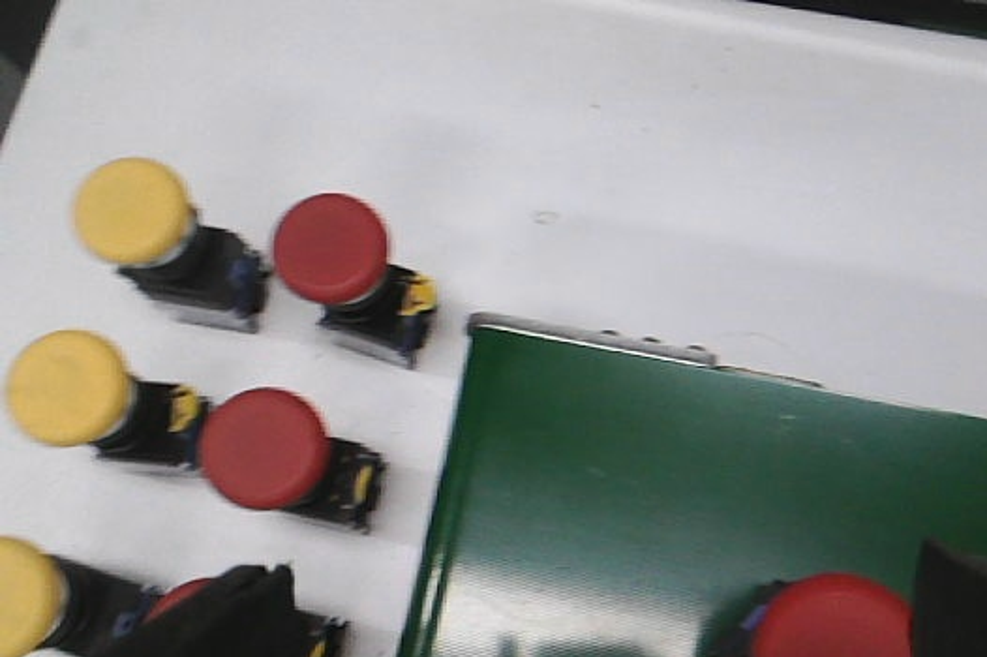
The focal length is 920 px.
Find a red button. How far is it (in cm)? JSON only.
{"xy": [331, 239], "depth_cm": 29.2}
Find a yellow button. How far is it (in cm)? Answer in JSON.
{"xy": [132, 205], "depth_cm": 29.6}
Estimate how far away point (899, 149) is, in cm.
38.1
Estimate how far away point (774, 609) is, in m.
0.204
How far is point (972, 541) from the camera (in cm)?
26.8
